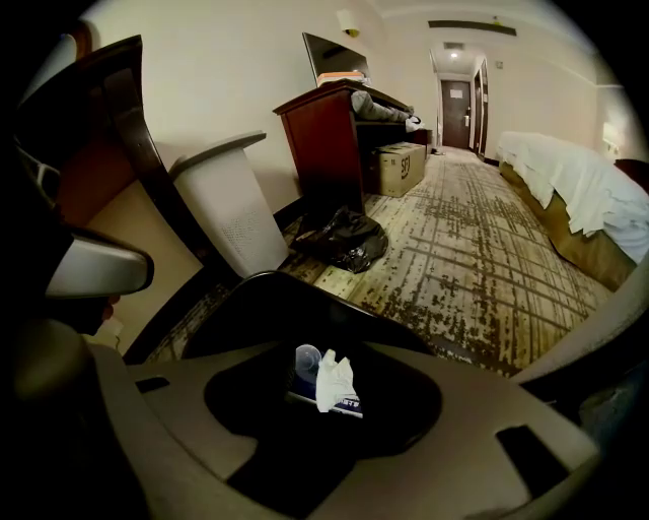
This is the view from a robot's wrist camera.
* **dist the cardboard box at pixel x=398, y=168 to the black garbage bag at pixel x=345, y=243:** 28.8 in
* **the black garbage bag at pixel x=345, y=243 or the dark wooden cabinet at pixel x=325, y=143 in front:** the black garbage bag
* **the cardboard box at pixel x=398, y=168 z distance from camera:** 33.3 in
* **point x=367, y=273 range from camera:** 22.7 in
